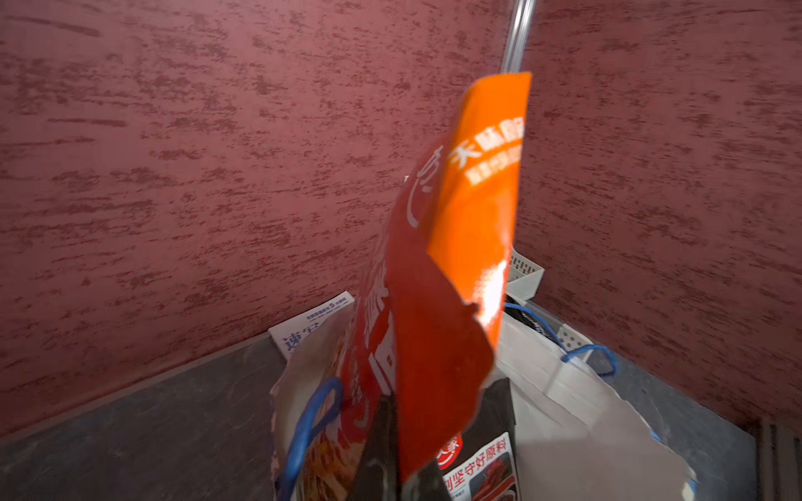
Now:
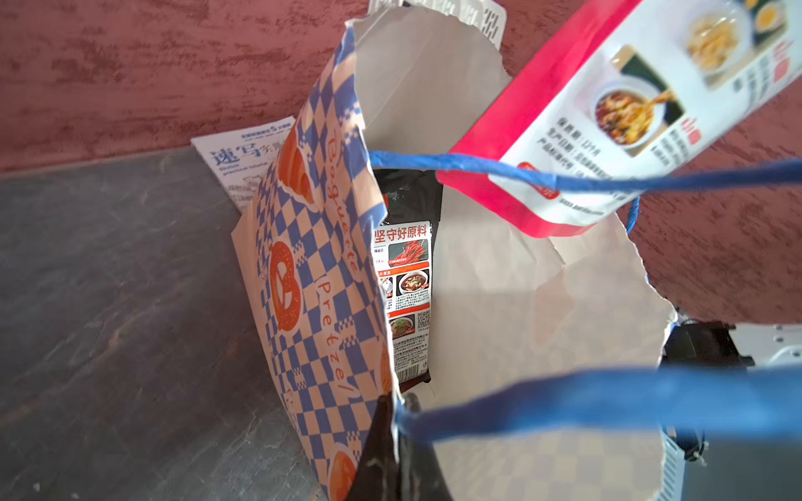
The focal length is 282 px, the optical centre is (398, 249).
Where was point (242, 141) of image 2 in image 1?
[307, 323]
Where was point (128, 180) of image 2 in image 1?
[219, 378]
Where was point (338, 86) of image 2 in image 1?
moved
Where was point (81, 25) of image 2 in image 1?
[208, 270]
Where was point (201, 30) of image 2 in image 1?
[283, 250]
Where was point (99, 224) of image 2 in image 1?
[195, 428]
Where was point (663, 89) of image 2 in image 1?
moved
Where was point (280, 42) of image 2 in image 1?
[337, 242]
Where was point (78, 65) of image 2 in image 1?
[200, 295]
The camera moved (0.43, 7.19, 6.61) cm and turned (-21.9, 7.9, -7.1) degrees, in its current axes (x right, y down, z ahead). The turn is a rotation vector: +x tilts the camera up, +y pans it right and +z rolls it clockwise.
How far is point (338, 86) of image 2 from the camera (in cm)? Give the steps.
Same point in image 1: it moved, so can't triangulate
Estimated depth ≈ 10.1 cm
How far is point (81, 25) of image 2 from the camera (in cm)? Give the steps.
Same point in image 1: (208, 270)
Lens distortion: small, but non-square pixels can throw off triangulation
Estimated depth ≈ 34.2 cm
